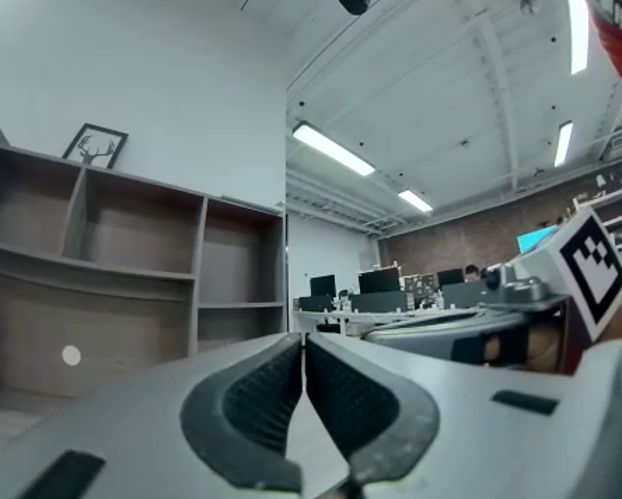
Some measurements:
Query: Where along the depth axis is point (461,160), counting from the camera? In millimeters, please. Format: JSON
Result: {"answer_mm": 2863}
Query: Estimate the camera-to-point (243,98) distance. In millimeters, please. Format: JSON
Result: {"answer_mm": 794}
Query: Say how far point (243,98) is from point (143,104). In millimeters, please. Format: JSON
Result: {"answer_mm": 448}
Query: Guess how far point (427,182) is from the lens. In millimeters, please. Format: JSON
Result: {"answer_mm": 3585}
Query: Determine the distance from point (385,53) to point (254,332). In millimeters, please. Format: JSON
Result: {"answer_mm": 2218}
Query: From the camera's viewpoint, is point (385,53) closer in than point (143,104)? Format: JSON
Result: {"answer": false}
